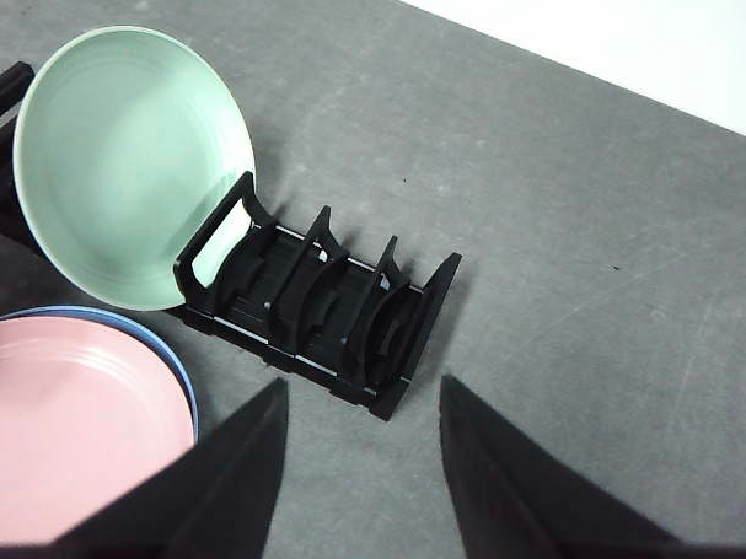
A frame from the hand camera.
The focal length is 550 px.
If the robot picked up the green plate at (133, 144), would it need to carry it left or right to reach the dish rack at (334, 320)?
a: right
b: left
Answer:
a: right
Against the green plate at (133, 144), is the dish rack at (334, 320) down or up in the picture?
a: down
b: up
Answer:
a: down
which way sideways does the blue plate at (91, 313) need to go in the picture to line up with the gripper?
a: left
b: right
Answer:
b: right
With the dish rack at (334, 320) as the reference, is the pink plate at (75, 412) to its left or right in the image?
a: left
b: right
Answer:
a: left
